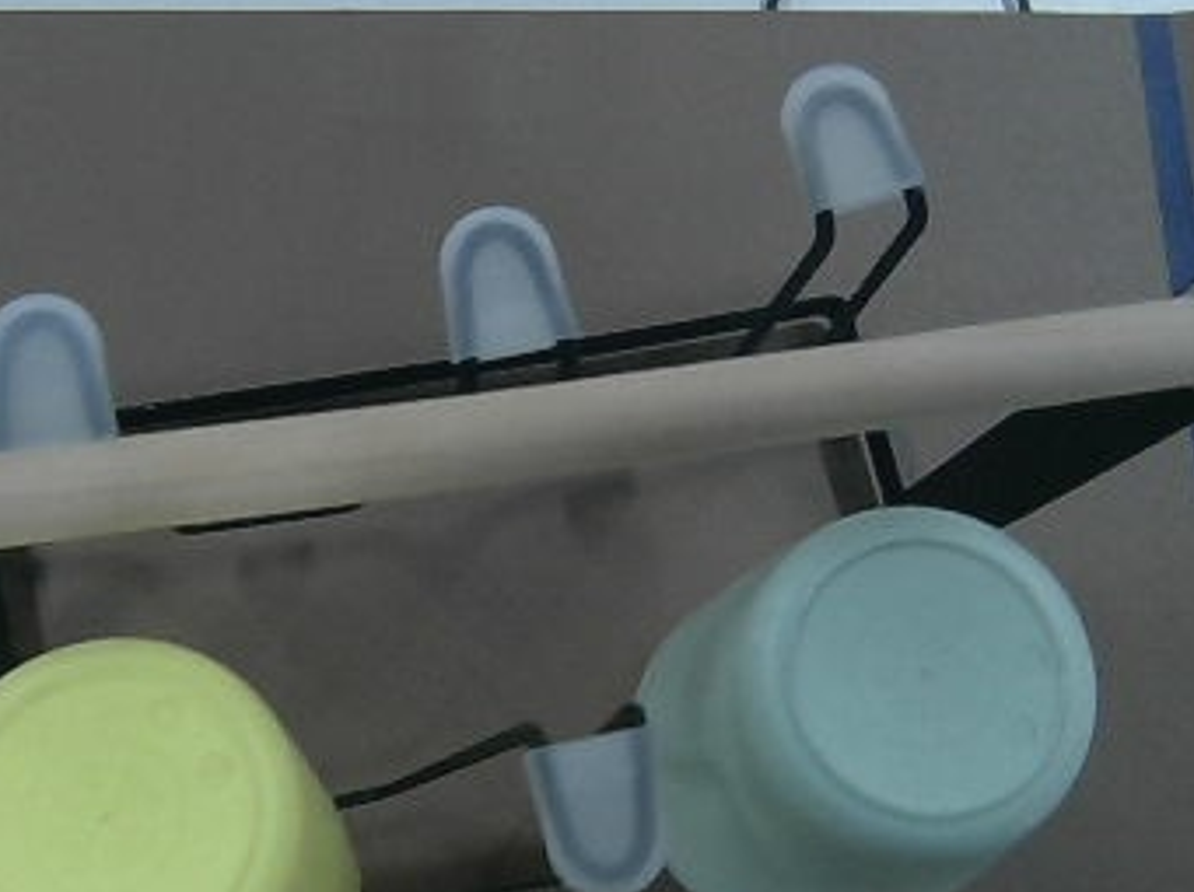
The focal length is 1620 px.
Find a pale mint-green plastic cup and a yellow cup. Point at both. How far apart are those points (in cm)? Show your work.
Pale mint-green plastic cup: pixel (873, 715), depth ~ 25.7 cm
Yellow cup: pixel (134, 872), depth ~ 23.8 cm
Offset across the image ~ 11.5 cm
Depth offset = 25.7 - 23.8 = 1.9 cm
Distance = sqrt(offset across the image**2 + depth offset**2) = sqrt(11.5**2 + 1.9**2) = 11.7 cm
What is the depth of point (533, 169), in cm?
44.2
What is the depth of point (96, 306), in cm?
42.7
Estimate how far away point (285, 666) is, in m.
0.41
